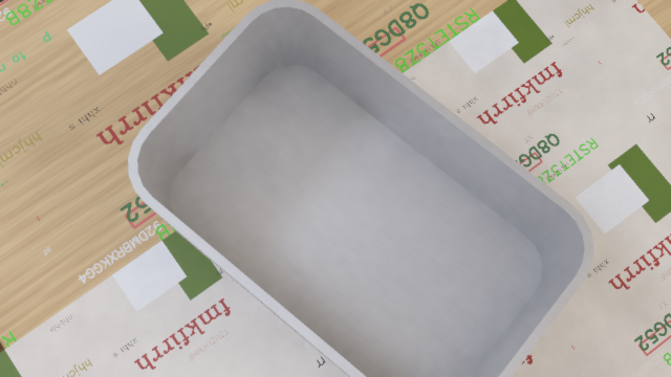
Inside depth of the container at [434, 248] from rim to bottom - 100 millimeters
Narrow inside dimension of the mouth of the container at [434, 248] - 150 millimeters
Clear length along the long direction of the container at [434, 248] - 250 millimeters
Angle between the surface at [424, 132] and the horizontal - 90 deg
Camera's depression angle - 77 deg
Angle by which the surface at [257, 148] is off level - 0 deg
